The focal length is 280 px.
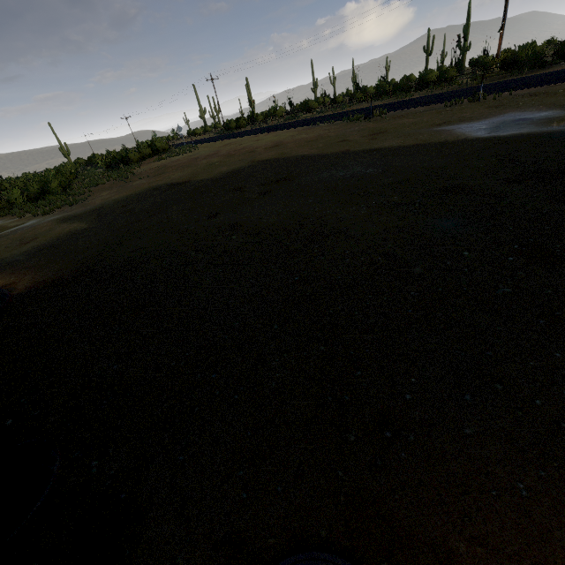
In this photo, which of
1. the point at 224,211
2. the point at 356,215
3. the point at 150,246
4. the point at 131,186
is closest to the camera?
the point at 356,215

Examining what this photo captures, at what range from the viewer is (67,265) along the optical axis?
7062mm

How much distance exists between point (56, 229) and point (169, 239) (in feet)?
24.8

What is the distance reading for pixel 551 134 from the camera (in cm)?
761

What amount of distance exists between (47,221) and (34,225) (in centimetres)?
59

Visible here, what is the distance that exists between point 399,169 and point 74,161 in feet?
279

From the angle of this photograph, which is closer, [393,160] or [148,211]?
[393,160]

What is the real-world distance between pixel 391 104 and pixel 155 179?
20.2 metres

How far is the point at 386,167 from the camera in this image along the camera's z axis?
832 centimetres

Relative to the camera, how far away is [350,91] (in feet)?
222

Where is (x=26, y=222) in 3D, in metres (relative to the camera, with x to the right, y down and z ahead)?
(-14.54, -3.43, 16.02)

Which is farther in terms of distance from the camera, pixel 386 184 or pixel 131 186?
pixel 131 186

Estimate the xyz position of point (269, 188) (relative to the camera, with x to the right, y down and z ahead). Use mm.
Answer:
(-432, -3170, 9523)

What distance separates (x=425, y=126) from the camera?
1257cm

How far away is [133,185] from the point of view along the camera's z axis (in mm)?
18375

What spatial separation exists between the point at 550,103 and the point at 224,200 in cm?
1288

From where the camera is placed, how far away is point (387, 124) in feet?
50.9

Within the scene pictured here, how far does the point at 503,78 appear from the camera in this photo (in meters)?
22.4

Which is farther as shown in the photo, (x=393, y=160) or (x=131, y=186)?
(x=131, y=186)

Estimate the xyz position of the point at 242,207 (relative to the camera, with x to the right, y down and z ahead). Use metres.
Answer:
(-1.17, -2.17, 8.21)

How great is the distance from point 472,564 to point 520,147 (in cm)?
913

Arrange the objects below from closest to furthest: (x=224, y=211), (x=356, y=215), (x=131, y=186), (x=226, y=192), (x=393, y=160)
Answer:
1. (x=356, y=215)
2. (x=224, y=211)
3. (x=393, y=160)
4. (x=226, y=192)
5. (x=131, y=186)

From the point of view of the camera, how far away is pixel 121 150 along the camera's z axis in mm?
39125
